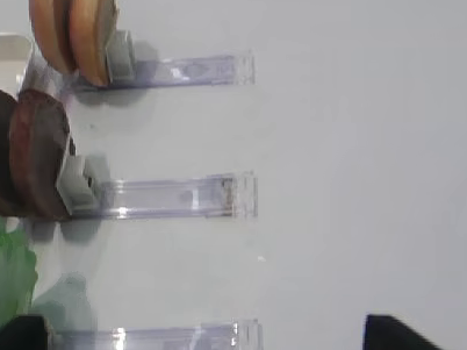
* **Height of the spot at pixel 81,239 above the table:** 0.0 inches
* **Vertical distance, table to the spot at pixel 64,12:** 3.0 inches
